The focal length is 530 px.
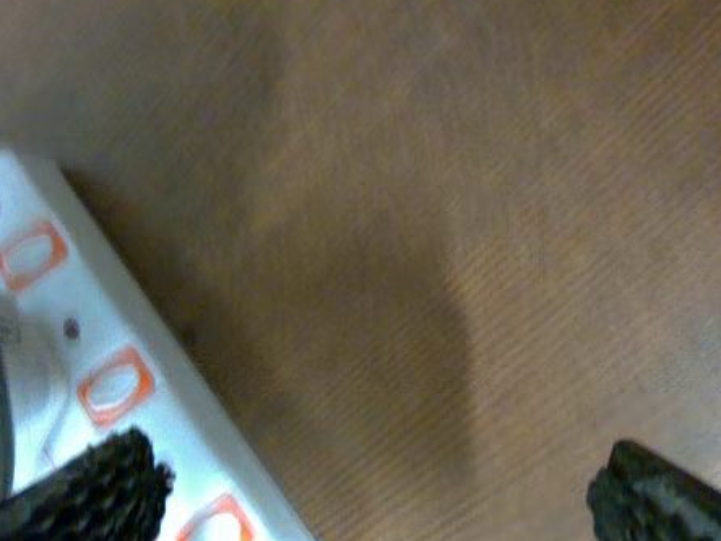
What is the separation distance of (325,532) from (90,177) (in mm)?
154

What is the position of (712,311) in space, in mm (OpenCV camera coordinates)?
(91, 10, 131)

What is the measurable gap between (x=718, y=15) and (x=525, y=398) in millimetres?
115

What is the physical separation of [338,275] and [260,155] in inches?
1.96

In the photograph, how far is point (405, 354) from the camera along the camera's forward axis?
0.522 feet

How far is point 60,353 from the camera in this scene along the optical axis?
0.168 meters

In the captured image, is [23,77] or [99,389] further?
[23,77]

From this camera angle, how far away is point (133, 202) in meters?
0.196

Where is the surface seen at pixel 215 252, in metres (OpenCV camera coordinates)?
(-0.050, -0.006, 0.183)

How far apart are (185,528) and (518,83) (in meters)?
0.160

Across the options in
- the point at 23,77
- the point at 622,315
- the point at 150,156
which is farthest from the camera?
the point at 23,77

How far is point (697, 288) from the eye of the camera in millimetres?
133

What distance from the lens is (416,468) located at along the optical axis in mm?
156

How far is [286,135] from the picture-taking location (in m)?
0.176

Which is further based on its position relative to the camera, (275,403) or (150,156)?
(150,156)

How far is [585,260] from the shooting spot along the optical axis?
0.143 m

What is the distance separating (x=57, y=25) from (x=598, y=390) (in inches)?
9.40

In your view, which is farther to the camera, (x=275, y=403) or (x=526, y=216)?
(x=275, y=403)

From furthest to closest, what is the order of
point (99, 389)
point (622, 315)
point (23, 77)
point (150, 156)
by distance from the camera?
point (23, 77)
point (150, 156)
point (99, 389)
point (622, 315)

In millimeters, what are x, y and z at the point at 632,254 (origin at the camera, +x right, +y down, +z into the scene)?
(73, -4, 139)

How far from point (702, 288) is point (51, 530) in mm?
146

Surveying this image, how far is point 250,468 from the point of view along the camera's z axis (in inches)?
6.35

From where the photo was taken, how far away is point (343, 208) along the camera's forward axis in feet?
0.551
